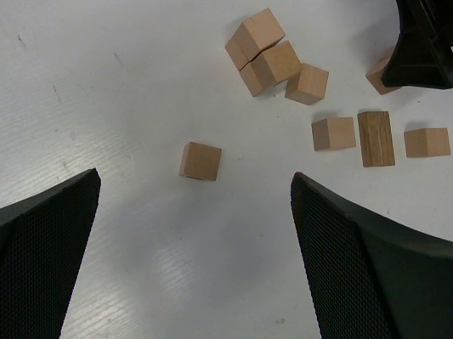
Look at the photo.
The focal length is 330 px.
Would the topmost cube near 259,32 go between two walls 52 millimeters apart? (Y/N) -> Y
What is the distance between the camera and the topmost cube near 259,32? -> About 28.9 centimeters
